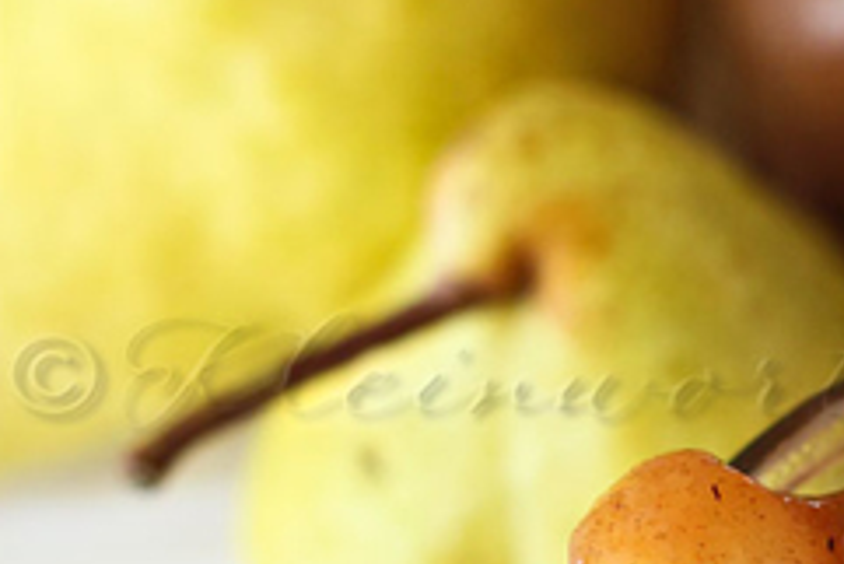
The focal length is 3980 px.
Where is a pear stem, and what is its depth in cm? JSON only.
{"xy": [316, 366], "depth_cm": 34.0}
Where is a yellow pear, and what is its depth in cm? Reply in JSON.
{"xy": [530, 429], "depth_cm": 34.7}
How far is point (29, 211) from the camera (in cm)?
37.9
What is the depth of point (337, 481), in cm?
35.7
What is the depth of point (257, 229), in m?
0.376
